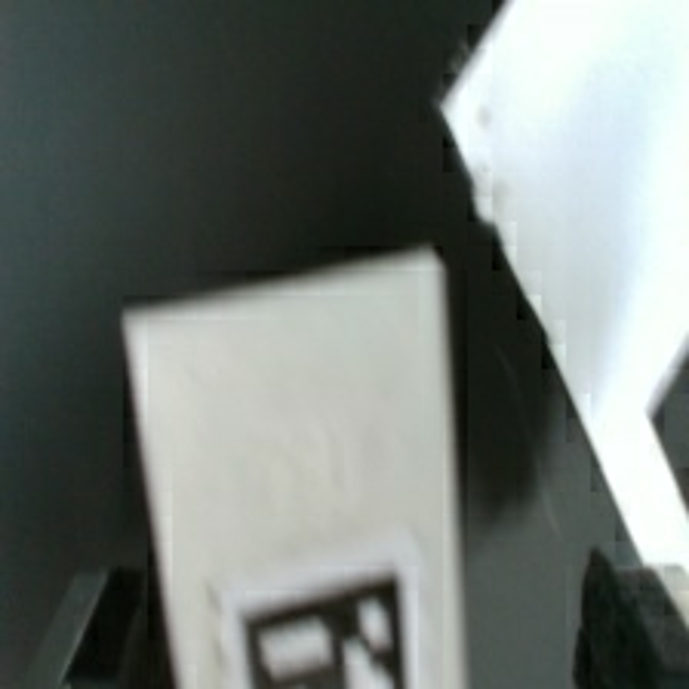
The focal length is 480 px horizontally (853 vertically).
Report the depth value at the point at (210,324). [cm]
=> ~6.1 centimeters.
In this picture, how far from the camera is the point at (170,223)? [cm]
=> ~8.7 centimeters.
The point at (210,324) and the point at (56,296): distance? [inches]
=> ~1.7 inches.
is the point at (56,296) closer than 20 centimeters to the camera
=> Yes.
